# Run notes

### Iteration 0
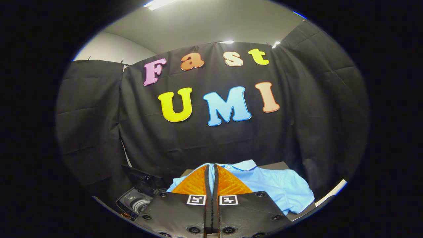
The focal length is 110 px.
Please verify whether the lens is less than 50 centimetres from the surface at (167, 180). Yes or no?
no
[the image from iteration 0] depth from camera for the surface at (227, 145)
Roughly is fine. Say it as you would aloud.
eighty-five centimetres

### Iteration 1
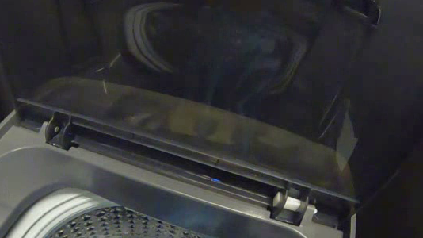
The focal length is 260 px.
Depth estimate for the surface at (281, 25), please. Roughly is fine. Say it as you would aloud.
fourteen centimetres
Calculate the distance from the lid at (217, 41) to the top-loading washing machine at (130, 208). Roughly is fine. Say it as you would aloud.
twenty-two centimetres
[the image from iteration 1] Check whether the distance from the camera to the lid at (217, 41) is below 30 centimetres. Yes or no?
yes

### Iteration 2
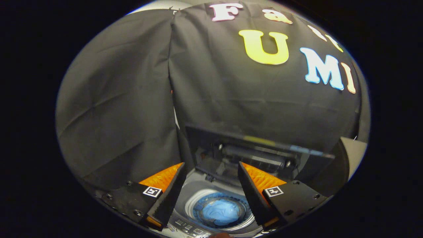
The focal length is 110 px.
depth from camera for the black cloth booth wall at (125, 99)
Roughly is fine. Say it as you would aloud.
forty centimetres
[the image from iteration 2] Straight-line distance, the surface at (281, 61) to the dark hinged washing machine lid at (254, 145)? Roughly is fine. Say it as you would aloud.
sixty-three centimetres
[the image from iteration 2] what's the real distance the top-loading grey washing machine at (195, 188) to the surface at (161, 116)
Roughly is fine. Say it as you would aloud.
forty-nine centimetres

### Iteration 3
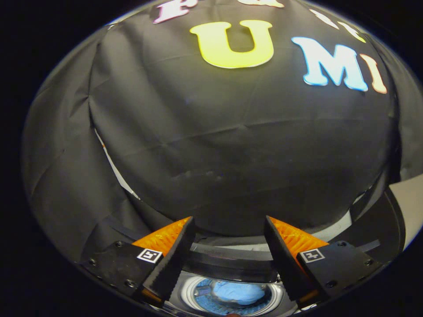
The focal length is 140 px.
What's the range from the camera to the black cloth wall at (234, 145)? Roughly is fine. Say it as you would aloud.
fifty-eight centimetres
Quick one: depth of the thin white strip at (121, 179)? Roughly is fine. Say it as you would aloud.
fifty-seven centimetres
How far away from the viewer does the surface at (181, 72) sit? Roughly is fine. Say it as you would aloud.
forty-three centimetres
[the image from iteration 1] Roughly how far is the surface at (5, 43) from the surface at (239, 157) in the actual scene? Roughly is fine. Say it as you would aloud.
twenty-four centimetres
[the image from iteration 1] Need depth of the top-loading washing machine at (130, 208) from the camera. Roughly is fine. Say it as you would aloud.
twenty-six centimetres
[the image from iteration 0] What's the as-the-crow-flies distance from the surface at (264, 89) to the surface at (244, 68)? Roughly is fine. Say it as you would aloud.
twenty-eight centimetres
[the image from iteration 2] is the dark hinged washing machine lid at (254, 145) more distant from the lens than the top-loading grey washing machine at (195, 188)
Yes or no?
no
